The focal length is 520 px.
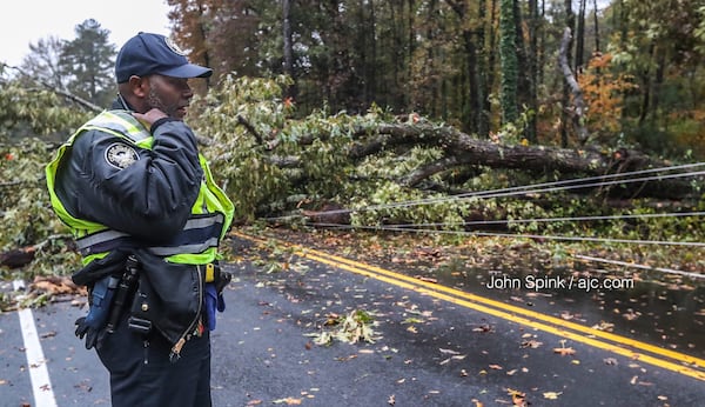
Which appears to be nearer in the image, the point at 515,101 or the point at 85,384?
the point at 85,384

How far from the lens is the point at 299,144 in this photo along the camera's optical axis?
28.7 ft

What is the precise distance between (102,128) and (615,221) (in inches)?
348

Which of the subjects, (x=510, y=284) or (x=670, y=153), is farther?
(x=670, y=153)

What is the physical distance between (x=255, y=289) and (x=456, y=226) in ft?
12.5

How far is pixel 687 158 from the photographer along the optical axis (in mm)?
9664

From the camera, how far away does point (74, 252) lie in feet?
24.0

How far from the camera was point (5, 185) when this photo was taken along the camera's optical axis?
804 centimetres

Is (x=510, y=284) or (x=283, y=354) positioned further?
(x=510, y=284)

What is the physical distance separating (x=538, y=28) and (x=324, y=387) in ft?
80.5

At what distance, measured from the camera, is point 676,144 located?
16.1 meters

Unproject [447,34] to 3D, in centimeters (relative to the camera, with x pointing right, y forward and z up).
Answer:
(427, 2366, 762)

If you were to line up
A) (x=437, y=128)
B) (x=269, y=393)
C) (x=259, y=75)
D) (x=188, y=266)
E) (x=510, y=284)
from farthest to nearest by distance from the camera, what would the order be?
(x=259, y=75)
(x=437, y=128)
(x=510, y=284)
(x=269, y=393)
(x=188, y=266)

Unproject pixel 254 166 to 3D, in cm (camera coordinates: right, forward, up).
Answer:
(-154, 824, 58)

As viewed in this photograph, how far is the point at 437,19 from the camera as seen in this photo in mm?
23984

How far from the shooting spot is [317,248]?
7.79 m

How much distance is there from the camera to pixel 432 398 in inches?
124

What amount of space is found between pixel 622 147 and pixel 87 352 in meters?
8.32

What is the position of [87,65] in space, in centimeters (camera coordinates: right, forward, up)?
(-2116, 4181, 1103)

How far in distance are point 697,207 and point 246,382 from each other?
26.2 feet

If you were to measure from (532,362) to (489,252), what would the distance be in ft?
12.2

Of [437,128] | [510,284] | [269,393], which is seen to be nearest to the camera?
[269,393]

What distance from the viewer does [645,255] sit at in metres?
6.95
